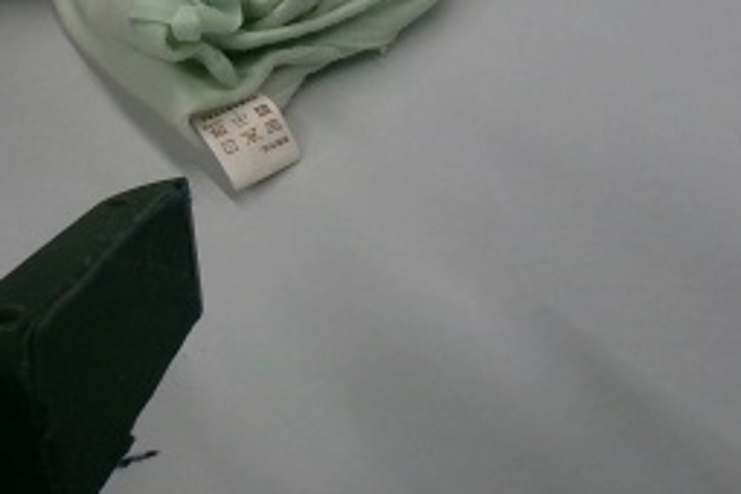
**Question:** open gripper how much for the small white care label at 245,135? A rough figure will do. Tell me briefly.
**Answer:** About 2 centimetres, judging by the image.

